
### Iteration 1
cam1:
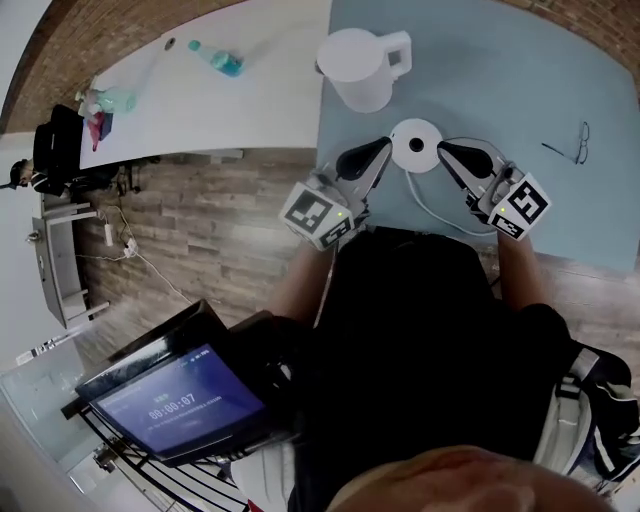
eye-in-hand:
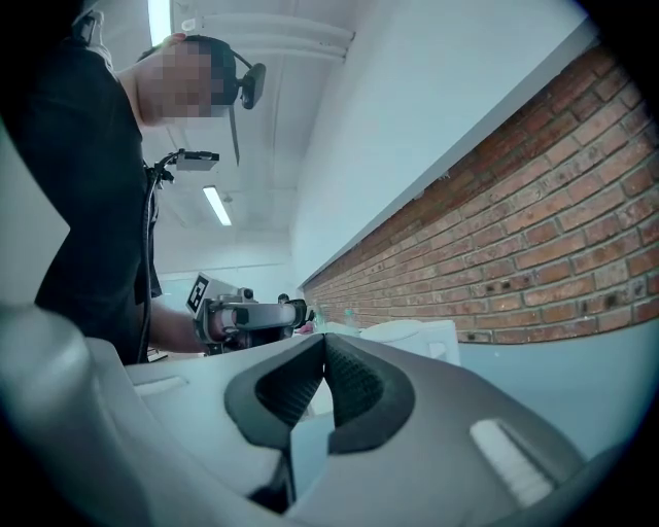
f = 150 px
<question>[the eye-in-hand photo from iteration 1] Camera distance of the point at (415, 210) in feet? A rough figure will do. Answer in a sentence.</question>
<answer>The point at (415, 210) appears at a camera distance of 2 ft.</answer>

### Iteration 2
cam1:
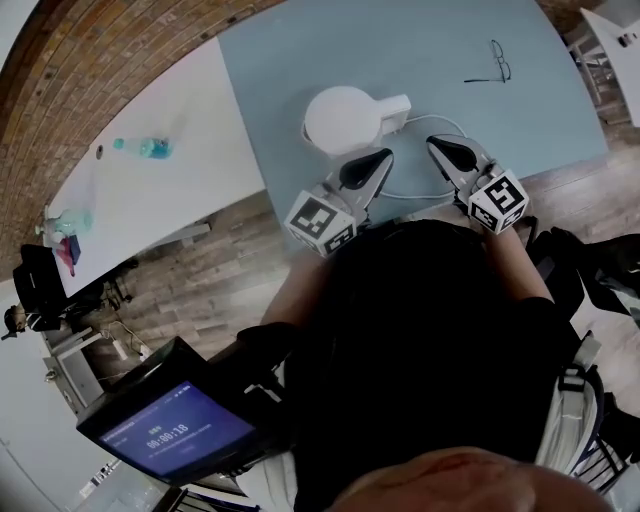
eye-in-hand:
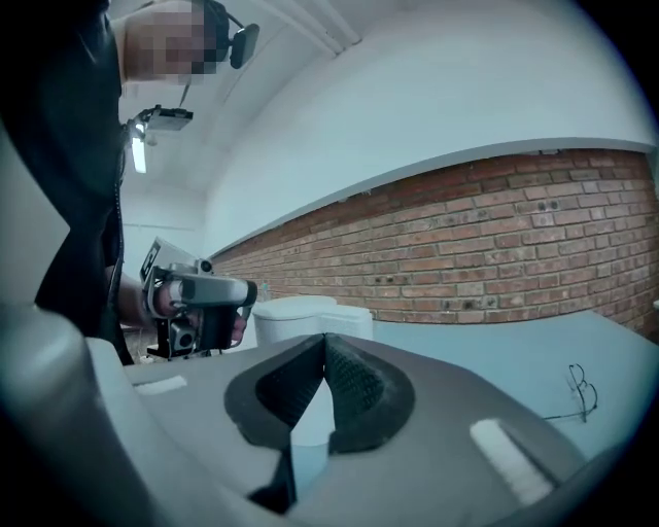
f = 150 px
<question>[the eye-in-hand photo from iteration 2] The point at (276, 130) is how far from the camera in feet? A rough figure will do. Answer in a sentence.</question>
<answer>The picture puts the point at (276, 130) at a depth of 4 ft.</answer>
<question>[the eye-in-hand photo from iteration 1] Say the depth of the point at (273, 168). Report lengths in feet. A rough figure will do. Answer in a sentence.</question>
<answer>The range from the camera to the point at (273, 168) is 7 ft.</answer>
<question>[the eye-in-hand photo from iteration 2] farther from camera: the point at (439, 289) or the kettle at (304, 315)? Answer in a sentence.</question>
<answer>Comparing the kettle at (304, 315) and the point at (439, 289), the more distant object is the point at (439, 289).</answer>
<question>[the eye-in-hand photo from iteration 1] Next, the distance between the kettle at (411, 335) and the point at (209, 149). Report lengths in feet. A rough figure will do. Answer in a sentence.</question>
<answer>The point at (209, 149) lies at a distance from the kettle at (411, 335) of about 7 ft.</answer>
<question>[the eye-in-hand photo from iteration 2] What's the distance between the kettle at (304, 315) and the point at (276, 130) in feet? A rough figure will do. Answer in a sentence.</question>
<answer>The straight-line distance between the kettle at (304, 315) and the point at (276, 130) is 5 ft.</answer>
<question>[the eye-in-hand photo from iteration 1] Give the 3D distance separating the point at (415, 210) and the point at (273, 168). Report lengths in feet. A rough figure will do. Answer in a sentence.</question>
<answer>Measured in 3D, the distance from the point at (415, 210) to the point at (273, 168) is 7 ft.</answer>
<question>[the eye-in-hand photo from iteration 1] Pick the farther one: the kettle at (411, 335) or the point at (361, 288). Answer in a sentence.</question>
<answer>Of the kettle at (411, 335) and the point at (361, 288), the more remote from the camera is the point at (361, 288).</answer>
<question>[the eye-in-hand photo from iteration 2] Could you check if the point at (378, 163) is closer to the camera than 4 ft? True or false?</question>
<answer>True</answer>
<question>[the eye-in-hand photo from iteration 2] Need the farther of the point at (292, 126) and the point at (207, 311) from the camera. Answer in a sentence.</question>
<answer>When the point at (292, 126) and the point at (207, 311) are compared by camera distance, the farther is the point at (292, 126).</answer>
